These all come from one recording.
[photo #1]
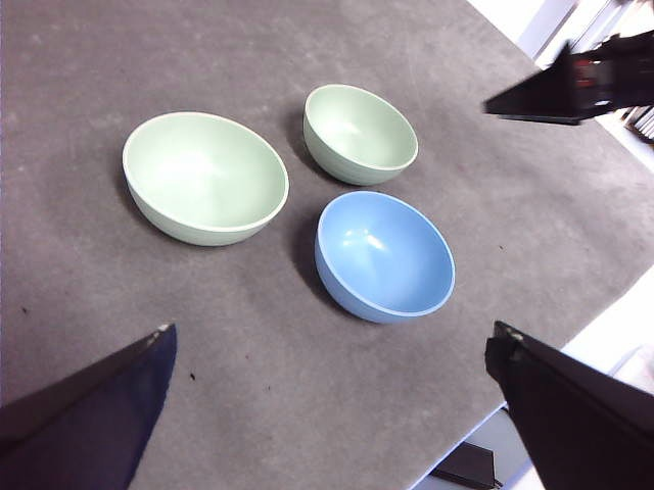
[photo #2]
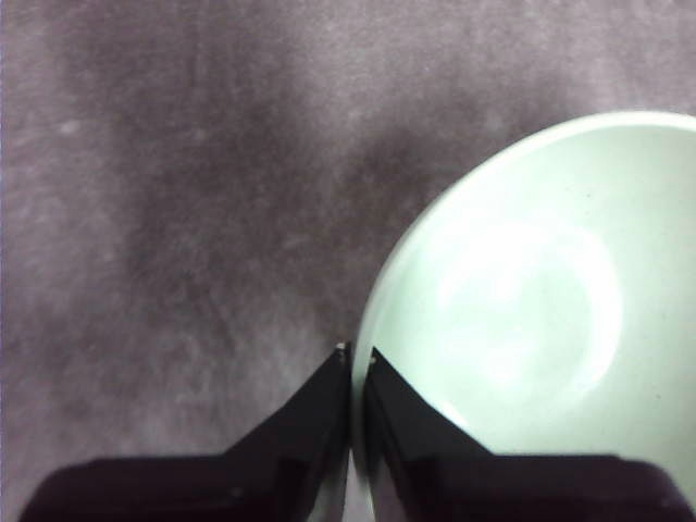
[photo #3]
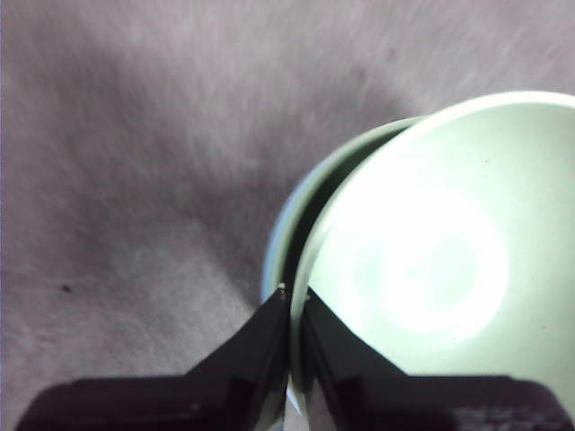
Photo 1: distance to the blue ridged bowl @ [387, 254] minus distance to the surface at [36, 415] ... 16.2 inches.
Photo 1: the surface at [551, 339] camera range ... 20.2 inches.
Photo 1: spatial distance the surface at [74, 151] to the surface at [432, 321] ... 14.8 inches.
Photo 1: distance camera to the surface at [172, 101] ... 20.2 inches.
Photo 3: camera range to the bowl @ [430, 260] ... 6.3 inches.
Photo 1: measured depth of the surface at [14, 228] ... 14.2 inches.
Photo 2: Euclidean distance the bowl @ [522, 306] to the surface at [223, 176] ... 4.4 inches.
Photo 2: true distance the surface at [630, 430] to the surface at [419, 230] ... 4.2 inches.
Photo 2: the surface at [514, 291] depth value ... 6.2 inches.
